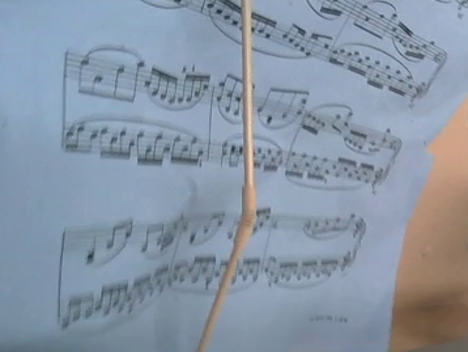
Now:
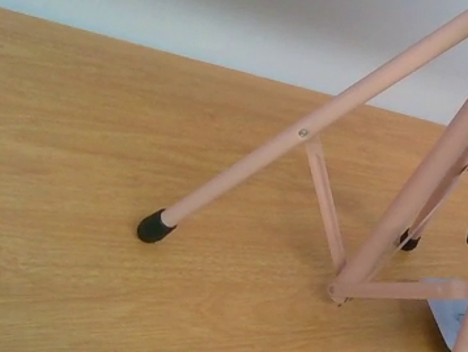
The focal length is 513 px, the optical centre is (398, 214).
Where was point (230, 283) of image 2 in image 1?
out of view
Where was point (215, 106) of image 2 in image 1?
out of view
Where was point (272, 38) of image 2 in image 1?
hidden
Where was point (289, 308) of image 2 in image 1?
out of view
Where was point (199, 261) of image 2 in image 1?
out of view
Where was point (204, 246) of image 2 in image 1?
out of view
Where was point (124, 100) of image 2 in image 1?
out of view
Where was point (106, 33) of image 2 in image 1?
out of view
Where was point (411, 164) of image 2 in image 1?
out of view
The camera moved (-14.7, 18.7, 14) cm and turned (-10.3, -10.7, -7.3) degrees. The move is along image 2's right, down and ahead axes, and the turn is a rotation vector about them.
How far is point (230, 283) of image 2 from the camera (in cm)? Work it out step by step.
Same point in image 1: out of view, so can't triangulate
Estimated depth ≈ 39.7 cm
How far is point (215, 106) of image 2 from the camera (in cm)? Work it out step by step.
Same point in image 1: out of view, so can't triangulate
Estimated depth ≈ 55.8 cm
